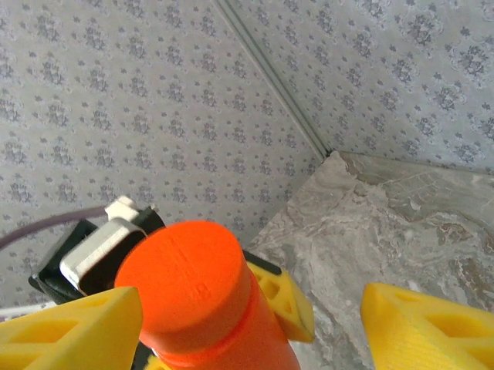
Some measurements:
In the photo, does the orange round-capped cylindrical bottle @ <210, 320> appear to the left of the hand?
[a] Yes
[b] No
a
